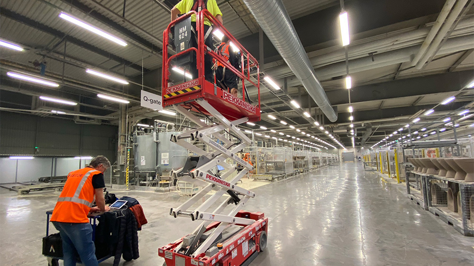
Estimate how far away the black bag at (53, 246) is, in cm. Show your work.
Opposite edges: (55, 233), (55, 258)
Actual span ≈ 34.7 cm
Span in the image = 258 - 233 = 25 px
Focal length ≈ 190 px
Distance from the camera = focal length · actual span / span in the image = 190 · 34.7 / 25 = 263.7 cm
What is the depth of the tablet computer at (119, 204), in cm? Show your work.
Opposite edges: (109, 207), (127, 201)
Actual span ≈ 30.5 cm
Span in the image = √((127 - 109)² + (207 - 201)²) = 19 px
Distance from the camera = focal length · actual span / span in the image = 190 · 30.5 / 19 = 305.0 cm
